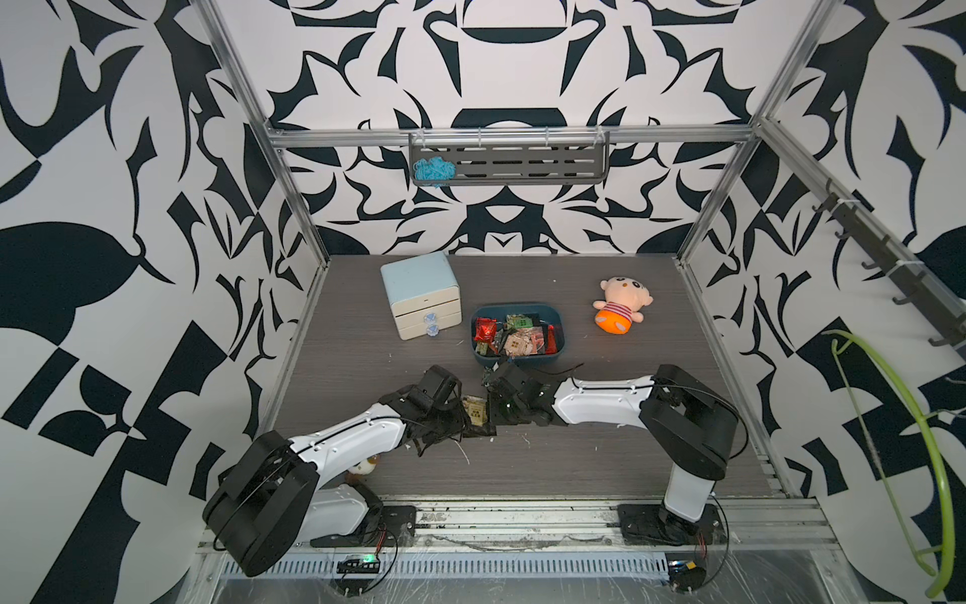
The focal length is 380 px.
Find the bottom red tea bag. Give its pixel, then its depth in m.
(551, 349), 0.985 m
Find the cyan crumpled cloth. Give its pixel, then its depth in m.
(433, 171), 0.921 m
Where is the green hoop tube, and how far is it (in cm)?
(834, 344), 72.3 cm
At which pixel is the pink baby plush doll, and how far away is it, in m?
(625, 297), 1.025 m
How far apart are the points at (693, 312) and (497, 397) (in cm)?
65.5
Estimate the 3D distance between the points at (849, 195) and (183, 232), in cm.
122.6
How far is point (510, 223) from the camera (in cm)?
117.3
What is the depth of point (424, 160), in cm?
94.0
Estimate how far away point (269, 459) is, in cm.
46.7
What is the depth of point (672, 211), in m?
1.134
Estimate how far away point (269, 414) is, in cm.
95.2
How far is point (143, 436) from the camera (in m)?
0.618
